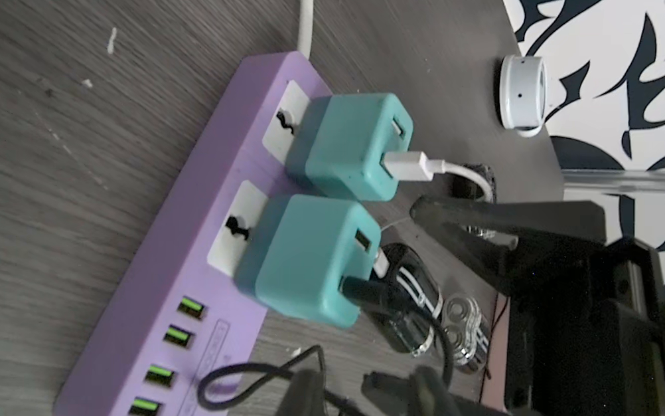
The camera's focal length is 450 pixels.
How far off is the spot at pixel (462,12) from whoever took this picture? Depth: 43 centimeters.
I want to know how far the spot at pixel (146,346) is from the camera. 16 centimeters from the camera.
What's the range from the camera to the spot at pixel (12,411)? Maybe 16 centimeters.
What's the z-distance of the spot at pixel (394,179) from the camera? Roughly 18 centimeters.
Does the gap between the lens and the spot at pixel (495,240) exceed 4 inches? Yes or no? Yes
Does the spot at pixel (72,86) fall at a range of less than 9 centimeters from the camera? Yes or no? No
